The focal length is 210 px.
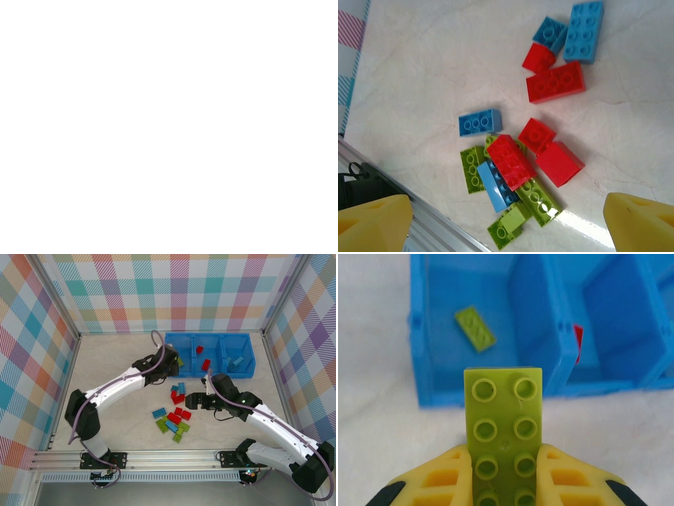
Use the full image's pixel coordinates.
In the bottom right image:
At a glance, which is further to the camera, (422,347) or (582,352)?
(582,352)

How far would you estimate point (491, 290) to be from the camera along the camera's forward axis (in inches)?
13.08

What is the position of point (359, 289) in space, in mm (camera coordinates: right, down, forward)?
(-196, -123, 277)

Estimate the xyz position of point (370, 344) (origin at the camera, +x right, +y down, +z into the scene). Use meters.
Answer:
(-0.171, -0.047, 0.264)

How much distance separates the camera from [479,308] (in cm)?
31.8

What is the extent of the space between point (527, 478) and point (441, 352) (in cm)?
23.4

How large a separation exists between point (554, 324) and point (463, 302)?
0.532 ft

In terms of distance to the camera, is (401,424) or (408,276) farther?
(408,276)

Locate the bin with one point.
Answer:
(464, 369)

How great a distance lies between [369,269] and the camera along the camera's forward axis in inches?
11.36

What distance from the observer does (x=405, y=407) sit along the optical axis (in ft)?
0.842

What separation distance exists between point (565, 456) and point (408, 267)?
0.344 metres

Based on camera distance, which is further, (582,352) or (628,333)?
(582,352)

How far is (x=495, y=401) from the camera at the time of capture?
81 mm

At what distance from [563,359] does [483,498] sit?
16.2 centimetres

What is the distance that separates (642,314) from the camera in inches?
11.11

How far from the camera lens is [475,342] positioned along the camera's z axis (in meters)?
0.287

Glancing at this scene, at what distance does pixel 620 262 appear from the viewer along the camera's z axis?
1.019 feet
